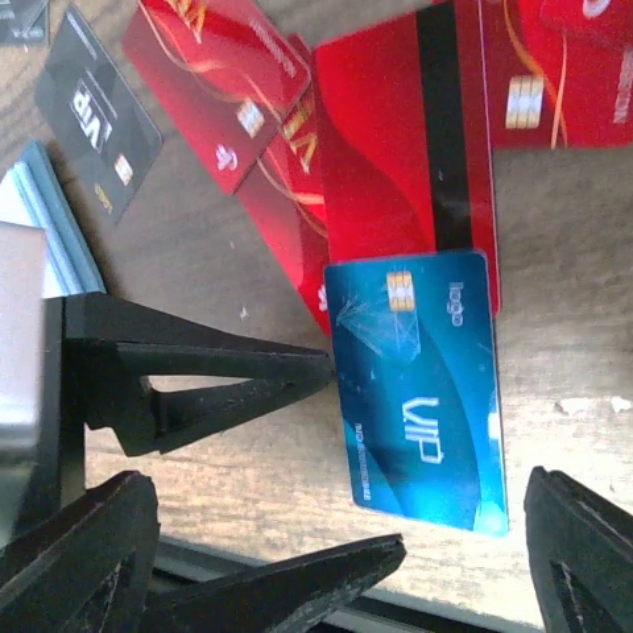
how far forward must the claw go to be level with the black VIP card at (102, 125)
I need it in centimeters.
16.6 cm.
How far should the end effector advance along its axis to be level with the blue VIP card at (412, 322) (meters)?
It's 0.069 m.
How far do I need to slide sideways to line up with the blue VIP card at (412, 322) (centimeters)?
Approximately 2.2 cm to the right.
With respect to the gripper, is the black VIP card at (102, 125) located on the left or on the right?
I'd say left.
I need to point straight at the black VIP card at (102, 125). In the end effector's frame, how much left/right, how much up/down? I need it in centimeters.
You'd move 10.5 cm to the left and 5.2 cm up.
